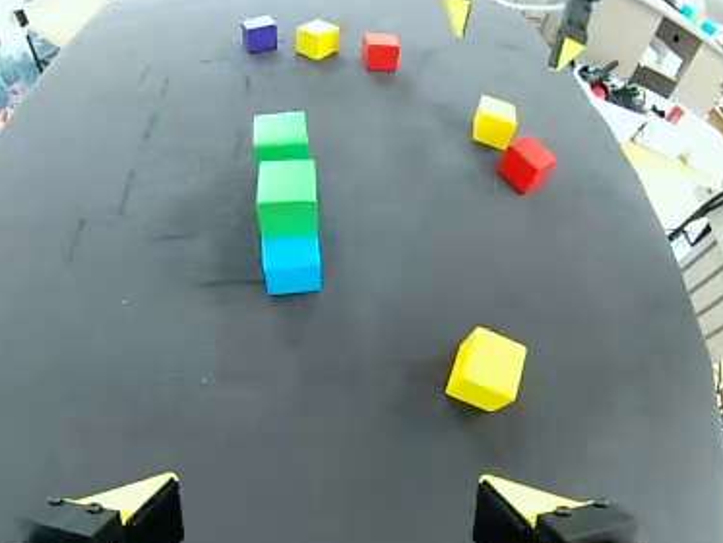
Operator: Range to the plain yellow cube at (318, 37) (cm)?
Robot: Approx. 31.3 centimetres.
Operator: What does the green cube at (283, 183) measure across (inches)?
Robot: Approx. 1.2 inches.
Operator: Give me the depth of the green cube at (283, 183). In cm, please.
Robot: Approx. 19.6 centimetres.
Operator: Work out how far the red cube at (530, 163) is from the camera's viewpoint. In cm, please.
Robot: Approx. 25.1 centimetres.
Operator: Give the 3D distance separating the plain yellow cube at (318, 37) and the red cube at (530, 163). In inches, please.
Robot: Approx. 9.0 inches.
